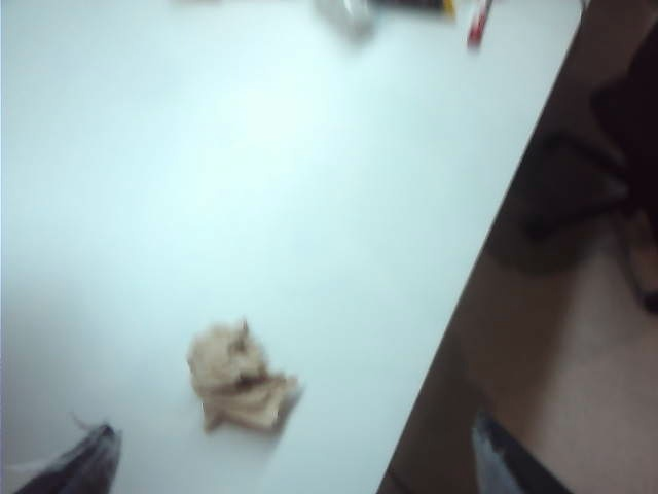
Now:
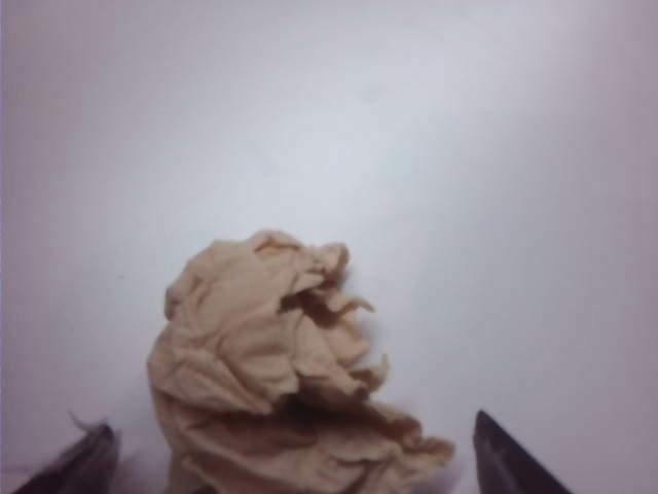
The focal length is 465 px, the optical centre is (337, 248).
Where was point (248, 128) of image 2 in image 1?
[190, 274]
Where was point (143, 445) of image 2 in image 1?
[191, 410]
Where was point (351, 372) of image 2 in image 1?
[256, 364]
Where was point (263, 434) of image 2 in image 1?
[233, 391]
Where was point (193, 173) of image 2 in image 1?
[173, 302]
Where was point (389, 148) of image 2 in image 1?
[254, 265]
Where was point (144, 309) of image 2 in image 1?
[174, 364]
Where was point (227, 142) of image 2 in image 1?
[183, 283]
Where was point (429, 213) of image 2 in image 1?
[277, 291]
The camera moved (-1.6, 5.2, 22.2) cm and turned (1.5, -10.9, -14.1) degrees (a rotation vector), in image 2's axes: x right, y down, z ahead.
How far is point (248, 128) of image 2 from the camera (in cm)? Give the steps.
Same point in image 1: (190, 274)
Lens distortion: small
Without the rotation = (190, 274) rotated by (-1.5, 10.9, 14.1) degrees = (279, 260)
Disparity in y = 260 - 128 = 132 px
Pixels from centre = 260 - 248 = 12 px
Depth = (focal length * move down - pixels from centre * move ahead) / disparity = (465 * 5.2 - 12 * 22.2) / 132 = (2418 - 266.4) / 132 = 2151.6 / 132 = 16.3 cm
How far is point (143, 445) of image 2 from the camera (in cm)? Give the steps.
Same point in image 1: (191, 410)
Lens distortion: small
Without the rotation = (191, 410) rotated by (-1.5, 10.9, 14.1) degrees = (248, 387)
Disparity in x = 248 - 143 = 105 px
Pixels from centre = 248 - 337 = -89 px
Depth = (focal length * move right - pixels from centre * move ahead) / disparity = (465 * (-1.6) - (-89) * 22.2) / 105 = (-744 - (-1975.8)) / 105 = 1231.8 / 105 = 11.7 cm
